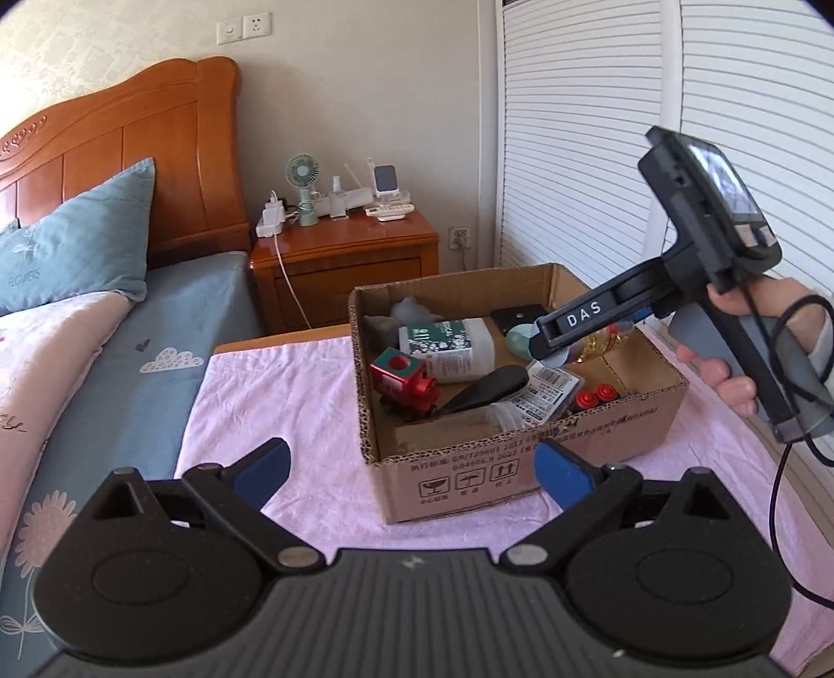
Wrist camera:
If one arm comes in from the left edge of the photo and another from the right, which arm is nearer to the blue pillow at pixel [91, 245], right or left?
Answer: left
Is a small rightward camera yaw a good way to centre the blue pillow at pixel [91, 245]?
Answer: no
